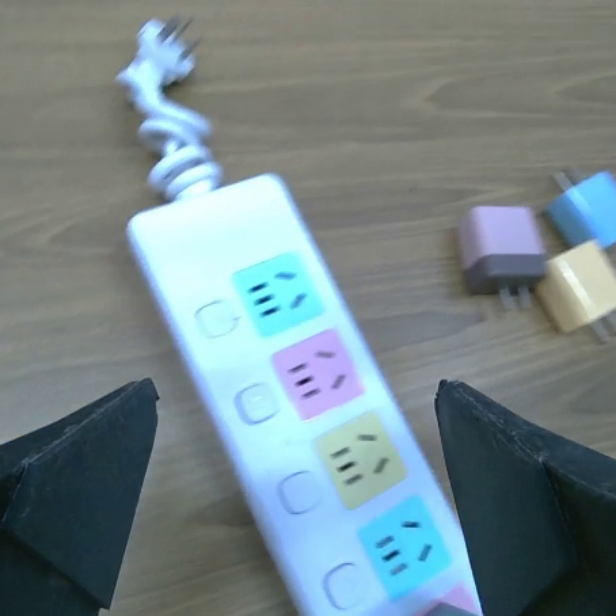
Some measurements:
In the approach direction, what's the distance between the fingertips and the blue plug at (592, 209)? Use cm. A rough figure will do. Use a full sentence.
In the pointing direction, the distance still to close between the jaws and the blue plug at (592, 209) is 18 cm.
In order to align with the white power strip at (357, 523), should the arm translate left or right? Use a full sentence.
Relative to the end effector, the white power strip at (357, 523) falls on the right.
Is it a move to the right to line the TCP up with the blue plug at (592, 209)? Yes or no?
yes
